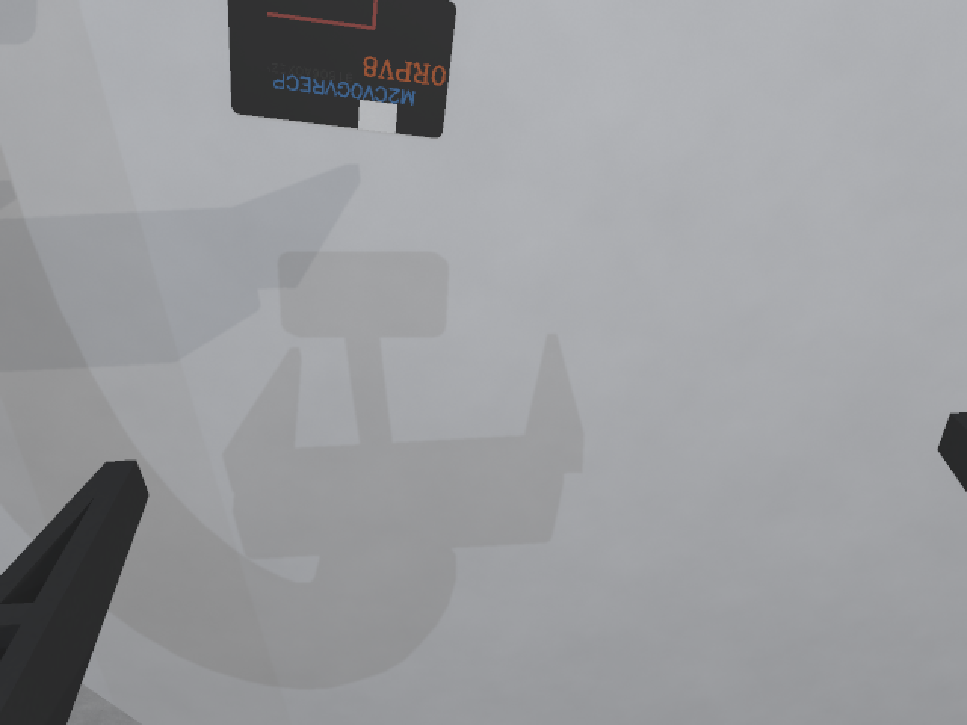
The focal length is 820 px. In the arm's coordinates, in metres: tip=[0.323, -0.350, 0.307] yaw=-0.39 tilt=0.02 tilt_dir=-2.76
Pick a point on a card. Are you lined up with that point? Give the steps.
Card: at (343, 62)
Spot straight below the gripper: (481, 20)
Offset right in the picture ≈ -0.054 m
Offset up in the picture ≈ -0.014 m
Picture right, in the arm's axes = (cos(yaw), sin(yaw)) = (cos(-0.39), sin(-0.39)) = (0.925, -0.380)
Picture up, in the arm's axes = (-sin(yaw), cos(yaw)) = (0.380, 0.925)
Move = offset right × picture right + offset up × picture up = -0.054 × (0.925, -0.380) + (-0.014) × (0.380, 0.925) = (-0.055, 0.008) m
New position = tip + move = (0.323, -0.350) + (-0.055, 0.008) = (0.268, -0.342) m
Length of the move = √((-0.055)² + 0.008²) = 0.056 m
Lined up (within 0.02 m)? 0.056 ≥ 0.02, so no
